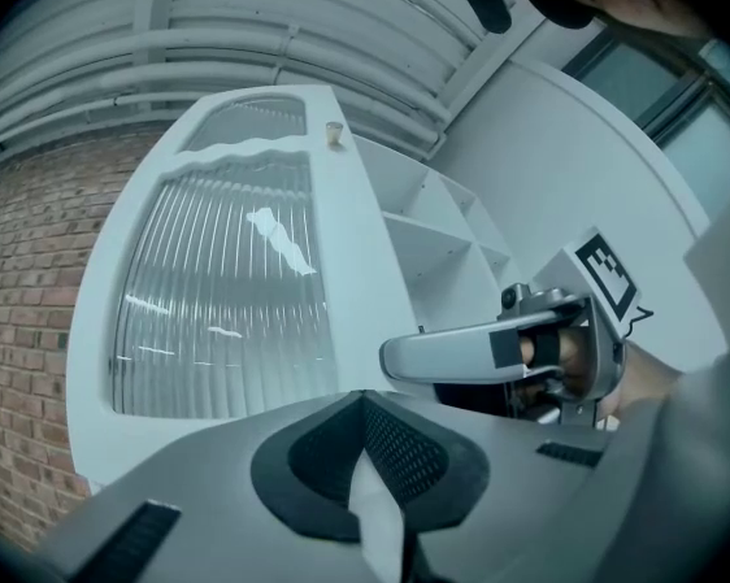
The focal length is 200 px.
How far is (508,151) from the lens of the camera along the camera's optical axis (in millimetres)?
807

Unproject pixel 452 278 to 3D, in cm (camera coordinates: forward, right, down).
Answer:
(53.2, 24.9, -3.7)

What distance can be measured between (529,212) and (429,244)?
785 millimetres

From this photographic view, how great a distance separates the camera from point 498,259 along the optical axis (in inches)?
23.67

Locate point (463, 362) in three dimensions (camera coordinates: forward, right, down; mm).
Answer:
(91, 50, 36)

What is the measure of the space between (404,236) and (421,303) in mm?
287

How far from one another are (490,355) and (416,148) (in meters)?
1.380

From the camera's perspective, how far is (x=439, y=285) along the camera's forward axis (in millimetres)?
570

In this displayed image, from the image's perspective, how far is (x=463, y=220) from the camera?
1.682 ft

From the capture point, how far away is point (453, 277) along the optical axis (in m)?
0.529

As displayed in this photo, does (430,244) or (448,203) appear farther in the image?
(448,203)

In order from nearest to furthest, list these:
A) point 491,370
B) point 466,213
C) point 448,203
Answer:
point 491,370 < point 448,203 < point 466,213

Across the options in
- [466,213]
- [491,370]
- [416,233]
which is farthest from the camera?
[466,213]

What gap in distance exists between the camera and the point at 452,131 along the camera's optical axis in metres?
1.087

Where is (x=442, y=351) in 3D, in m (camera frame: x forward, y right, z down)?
(0.096, 0.040, 0.031)

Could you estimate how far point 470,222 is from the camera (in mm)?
733

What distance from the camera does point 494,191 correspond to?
92.0 centimetres

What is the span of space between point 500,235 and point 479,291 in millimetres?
366

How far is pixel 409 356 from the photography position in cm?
10.3

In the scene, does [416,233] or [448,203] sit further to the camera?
[448,203]

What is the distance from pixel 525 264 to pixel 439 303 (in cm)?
63.5

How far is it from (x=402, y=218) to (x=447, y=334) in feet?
1.001

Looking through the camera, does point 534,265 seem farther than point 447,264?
Yes
